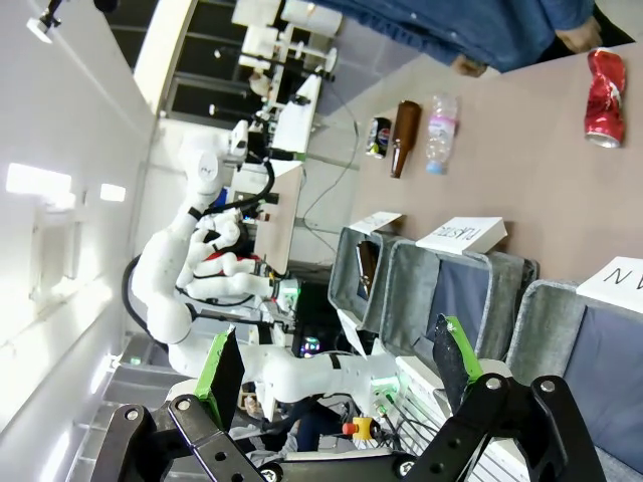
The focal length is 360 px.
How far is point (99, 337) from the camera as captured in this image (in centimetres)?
360.6

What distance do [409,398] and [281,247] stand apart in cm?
127.5

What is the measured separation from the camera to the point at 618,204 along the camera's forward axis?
0.348 m

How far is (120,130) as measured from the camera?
365.2 cm

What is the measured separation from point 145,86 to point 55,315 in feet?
12.340

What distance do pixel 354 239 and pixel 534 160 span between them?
0.577 metres

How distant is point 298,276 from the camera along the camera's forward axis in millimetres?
2252

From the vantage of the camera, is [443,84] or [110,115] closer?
[443,84]

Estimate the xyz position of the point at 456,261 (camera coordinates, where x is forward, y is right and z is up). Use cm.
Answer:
(64.6, 24.9, -2.6)

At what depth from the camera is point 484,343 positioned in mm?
446

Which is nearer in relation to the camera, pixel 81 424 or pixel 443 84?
pixel 443 84

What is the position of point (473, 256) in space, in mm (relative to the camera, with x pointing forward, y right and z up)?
(482, 212, -12)

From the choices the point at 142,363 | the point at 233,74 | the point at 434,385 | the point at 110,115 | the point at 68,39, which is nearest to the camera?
the point at 434,385

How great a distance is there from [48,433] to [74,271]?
143.5 centimetres

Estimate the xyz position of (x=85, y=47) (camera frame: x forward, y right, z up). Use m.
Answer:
(2.208, -1.919, 1.626)

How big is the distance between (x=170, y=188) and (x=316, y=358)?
482.5 cm

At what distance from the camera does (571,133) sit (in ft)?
1.396

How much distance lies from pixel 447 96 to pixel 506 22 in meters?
0.266

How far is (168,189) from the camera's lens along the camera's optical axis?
5087mm

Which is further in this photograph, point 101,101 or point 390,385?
point 101,101

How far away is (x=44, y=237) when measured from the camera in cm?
216.6

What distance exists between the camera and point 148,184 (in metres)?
5.010

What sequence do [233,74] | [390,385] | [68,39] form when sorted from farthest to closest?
1. [233,74]
2. [68,39]
3. [390,385]
